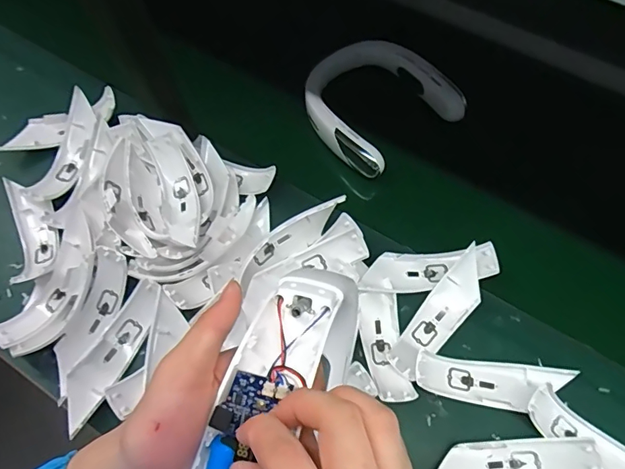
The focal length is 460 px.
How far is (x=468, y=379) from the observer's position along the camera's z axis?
0.545 metres

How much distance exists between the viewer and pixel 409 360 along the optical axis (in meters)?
0.527

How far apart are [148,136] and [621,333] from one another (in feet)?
2.568

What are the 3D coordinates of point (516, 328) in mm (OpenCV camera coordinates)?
(252, 116, 567)

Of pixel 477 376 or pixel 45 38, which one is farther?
pixel 45 38

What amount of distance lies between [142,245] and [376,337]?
12.24 inches

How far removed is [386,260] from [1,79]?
0.700 meters

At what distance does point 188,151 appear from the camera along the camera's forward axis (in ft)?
2.067

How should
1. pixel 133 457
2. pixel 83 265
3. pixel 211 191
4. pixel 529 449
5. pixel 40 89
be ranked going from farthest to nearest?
pixel 40 89 → pixel 211 191 → pixel 83 265 → pixel 529 449 → pixel 133 457

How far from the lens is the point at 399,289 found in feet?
1.852

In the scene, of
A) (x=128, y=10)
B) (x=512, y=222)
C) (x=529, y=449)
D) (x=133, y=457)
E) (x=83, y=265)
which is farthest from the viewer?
(x=128, y=10)

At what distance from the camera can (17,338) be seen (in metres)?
0.545

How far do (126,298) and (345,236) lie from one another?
11.21 inches

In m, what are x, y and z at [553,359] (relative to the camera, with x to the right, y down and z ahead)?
(0.288, 0.149, 0.546)

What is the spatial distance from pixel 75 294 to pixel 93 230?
8.9cm

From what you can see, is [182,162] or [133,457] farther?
[182,162]

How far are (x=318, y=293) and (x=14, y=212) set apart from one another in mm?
565

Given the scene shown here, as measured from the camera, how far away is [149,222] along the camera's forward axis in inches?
23.76

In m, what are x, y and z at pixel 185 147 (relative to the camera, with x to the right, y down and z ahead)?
(-0.174, -0.120, 0.628)

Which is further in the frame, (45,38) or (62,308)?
(45,38)

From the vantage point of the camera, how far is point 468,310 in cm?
55.6

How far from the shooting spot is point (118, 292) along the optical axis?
0.587 m

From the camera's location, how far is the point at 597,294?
77.3cm
